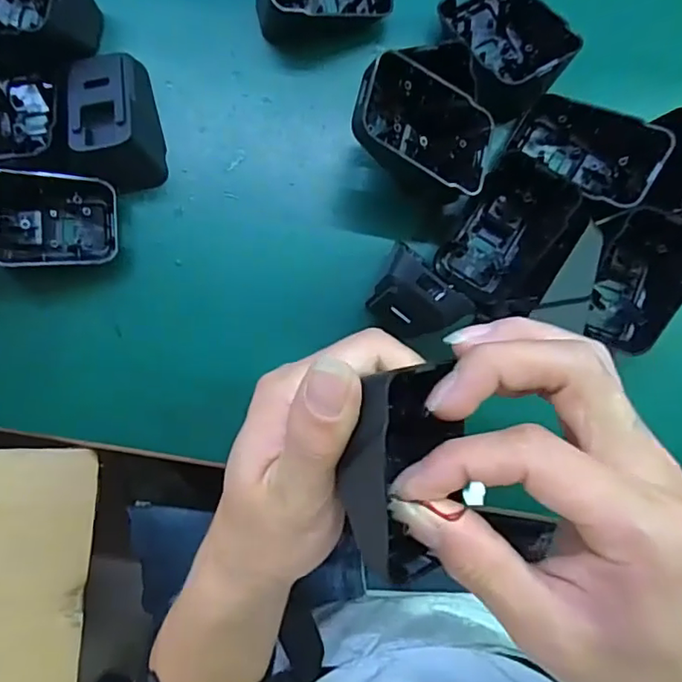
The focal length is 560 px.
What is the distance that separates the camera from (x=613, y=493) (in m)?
0.168

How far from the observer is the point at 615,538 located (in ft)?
0.549

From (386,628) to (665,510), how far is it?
255mm

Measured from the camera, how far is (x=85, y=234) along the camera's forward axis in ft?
0.939

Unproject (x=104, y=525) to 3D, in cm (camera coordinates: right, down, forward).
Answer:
(-12.6, 9.8, 30.0)

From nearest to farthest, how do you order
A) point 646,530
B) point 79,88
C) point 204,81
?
point 646,530, point 79,88, point 204,81

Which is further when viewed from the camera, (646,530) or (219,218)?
(219,218)

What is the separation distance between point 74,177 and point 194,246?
6.7 cm

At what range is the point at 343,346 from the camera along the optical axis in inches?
8.29

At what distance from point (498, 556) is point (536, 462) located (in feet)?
0.114

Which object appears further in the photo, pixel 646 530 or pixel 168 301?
pixel 168 301

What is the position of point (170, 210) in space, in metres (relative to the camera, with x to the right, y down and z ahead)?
(-0.090, -0.069, 0.291)

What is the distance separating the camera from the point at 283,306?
304mm

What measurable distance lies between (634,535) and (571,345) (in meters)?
0.057

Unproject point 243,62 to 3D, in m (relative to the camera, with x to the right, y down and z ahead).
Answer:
(-0.052, -0.149, 0.293)

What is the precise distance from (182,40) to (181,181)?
0.253 feet

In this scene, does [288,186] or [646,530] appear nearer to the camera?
[646,530]

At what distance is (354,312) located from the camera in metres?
0.307

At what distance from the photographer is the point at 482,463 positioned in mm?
178

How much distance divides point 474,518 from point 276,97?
0.229 meters

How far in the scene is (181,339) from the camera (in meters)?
0.302

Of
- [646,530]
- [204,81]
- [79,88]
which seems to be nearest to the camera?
[646,530]

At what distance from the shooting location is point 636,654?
0.175 m
